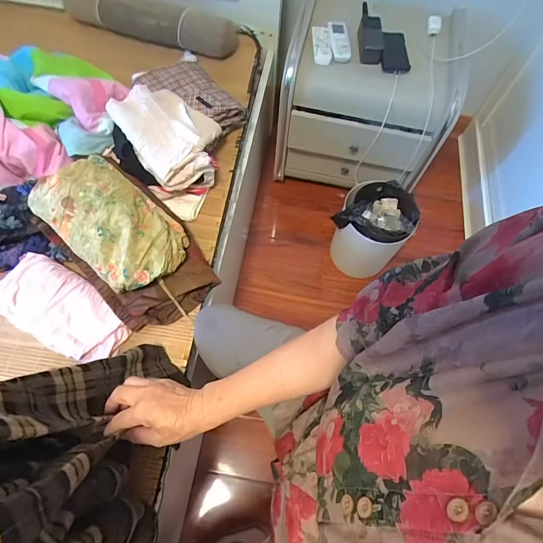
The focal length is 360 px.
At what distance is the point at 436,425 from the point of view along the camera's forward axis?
23.3 centimetres

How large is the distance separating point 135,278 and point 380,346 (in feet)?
1.539

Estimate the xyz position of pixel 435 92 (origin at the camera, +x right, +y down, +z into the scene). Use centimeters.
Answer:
(45.6, -49.8, 99.4)

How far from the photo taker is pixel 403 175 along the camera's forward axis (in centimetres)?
114.6

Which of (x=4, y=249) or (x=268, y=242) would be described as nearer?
(x=4, y=249)

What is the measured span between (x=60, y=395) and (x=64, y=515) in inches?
6.24

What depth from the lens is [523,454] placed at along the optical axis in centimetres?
18.9

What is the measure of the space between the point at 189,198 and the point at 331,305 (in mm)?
573

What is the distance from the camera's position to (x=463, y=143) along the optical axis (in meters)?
1.567

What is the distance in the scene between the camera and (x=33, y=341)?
0.667m

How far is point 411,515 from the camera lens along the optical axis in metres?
0.218

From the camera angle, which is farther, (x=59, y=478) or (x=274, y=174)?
(x=274, y=174)

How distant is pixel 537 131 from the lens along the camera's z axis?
4.663 feet

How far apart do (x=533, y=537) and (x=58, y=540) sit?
1.159ft

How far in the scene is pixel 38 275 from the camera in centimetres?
66.3

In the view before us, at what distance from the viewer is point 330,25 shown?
3.238 ft

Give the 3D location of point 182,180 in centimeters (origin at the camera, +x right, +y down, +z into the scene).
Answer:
(-18.6, -19.1, 74.6)

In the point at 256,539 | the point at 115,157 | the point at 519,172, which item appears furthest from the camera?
the point at 519,172

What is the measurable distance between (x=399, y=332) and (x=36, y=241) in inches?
28.22

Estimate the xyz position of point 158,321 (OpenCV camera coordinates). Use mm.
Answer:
(-213, 95, 671)

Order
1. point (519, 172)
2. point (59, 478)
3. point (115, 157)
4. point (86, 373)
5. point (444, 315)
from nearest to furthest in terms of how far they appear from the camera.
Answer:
point (444, 315) → point (59, 478) → point (86, 373) → point (115, 157) → point (519, 172)

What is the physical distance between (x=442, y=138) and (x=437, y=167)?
596 millimetres
